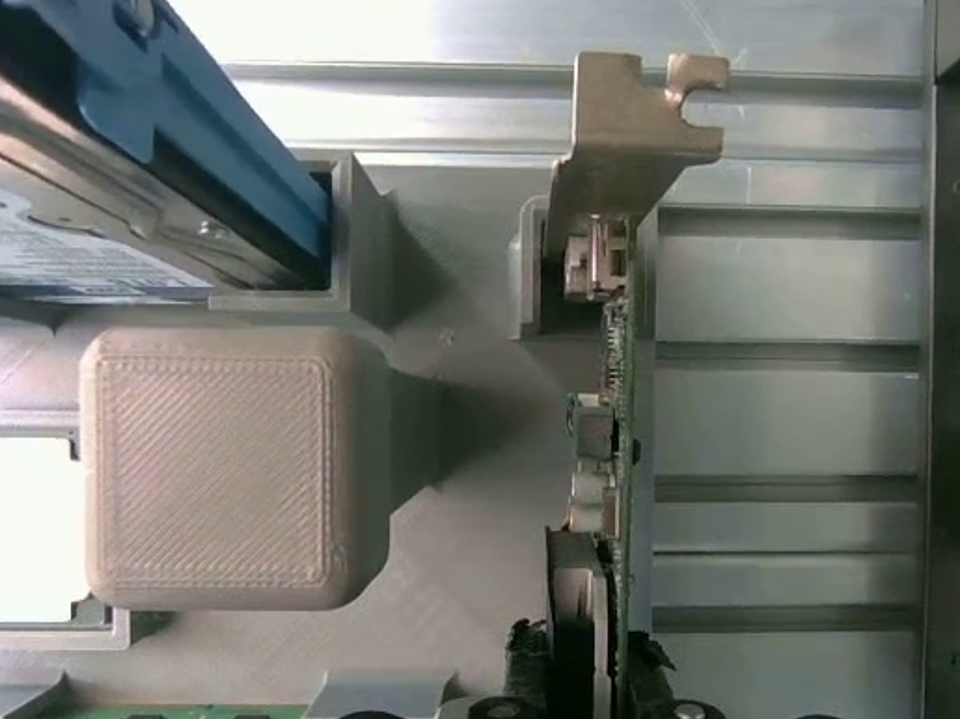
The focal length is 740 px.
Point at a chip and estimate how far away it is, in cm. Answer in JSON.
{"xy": [10, 526], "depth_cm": 19.2}
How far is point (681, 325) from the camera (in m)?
0.221
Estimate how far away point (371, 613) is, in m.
0.213
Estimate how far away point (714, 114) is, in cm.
22.0
